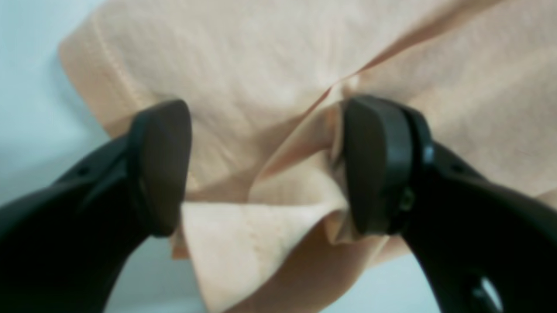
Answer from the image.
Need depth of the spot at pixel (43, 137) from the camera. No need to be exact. 15 centimeters.
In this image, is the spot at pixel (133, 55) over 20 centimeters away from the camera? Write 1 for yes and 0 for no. 0
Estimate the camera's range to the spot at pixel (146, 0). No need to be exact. 10 centimeters.
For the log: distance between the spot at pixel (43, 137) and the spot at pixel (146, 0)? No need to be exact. 9 centimeters.
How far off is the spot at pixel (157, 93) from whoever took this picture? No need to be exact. 11 centimeters.
